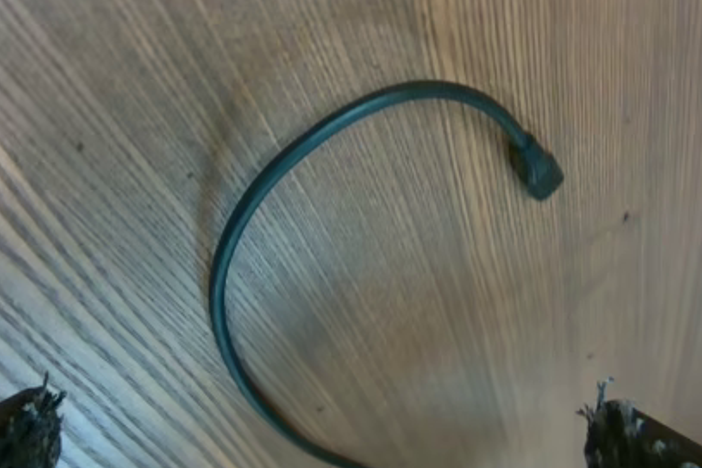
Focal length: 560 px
[INFO] fingertips to the small plug along approach axis: 14.8 cm
[INFO] the small plug sideways distance from gripper: right by 8.7 cm
